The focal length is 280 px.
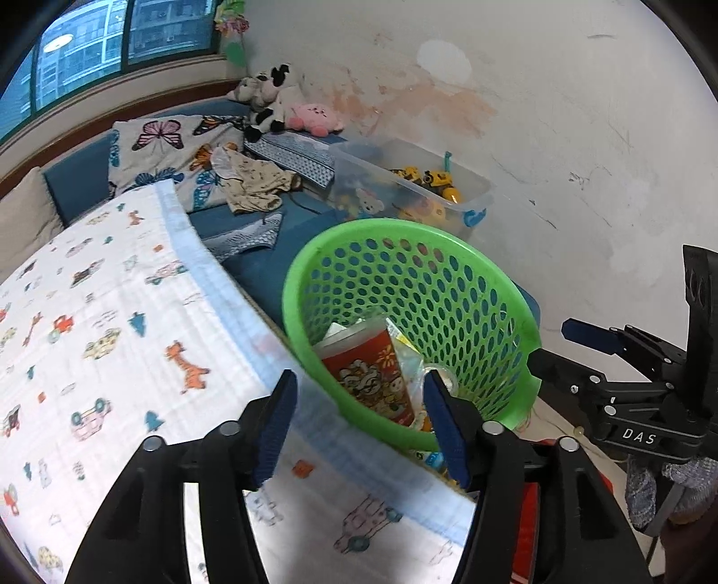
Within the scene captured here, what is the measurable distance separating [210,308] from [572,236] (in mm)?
878

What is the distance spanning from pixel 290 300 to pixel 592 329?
251 millimetres

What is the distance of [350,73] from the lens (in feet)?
2.579

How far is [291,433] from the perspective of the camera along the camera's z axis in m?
0.165

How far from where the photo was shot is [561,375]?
12.3cm

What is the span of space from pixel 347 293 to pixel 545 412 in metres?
1.056

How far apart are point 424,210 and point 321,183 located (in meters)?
0.397

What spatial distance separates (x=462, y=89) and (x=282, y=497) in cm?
96.5

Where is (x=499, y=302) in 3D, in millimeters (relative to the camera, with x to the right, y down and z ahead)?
(176, -4, 313)

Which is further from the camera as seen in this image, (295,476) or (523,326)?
(523,326)

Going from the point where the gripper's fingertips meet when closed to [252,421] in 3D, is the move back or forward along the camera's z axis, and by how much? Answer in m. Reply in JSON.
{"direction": "back", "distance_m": 0.051}

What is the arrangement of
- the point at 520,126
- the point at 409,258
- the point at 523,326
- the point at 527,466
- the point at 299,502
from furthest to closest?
1. the point at 520,126
2. the point at 409,258
3. the point at 523,326
4. the point at 299,502
5. the point at 527,466

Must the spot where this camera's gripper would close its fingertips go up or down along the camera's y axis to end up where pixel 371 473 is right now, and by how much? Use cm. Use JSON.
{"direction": "down", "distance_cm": 7.2}

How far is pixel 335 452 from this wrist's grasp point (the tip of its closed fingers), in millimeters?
68

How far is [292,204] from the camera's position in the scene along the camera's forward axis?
90.5cm

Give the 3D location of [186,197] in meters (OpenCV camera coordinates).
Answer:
(-0.602, -0.379, 0.781)

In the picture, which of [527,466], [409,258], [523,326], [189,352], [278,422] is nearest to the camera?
[527,466]

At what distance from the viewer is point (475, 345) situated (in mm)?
349

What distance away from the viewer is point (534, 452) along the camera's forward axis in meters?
0.064

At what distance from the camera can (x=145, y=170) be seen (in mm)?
690

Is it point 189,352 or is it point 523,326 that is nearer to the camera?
point 189,352

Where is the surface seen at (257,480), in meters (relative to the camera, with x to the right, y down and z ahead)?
(-0.028, 0.049, 0.063)

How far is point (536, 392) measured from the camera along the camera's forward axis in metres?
0.209

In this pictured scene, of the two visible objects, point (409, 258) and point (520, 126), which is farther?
point (520, 126)

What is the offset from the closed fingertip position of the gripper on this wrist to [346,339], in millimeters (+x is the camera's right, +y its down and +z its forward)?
(-10, -6, 111)

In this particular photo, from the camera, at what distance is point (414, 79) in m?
0.667

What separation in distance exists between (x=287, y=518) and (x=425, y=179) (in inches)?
32.33
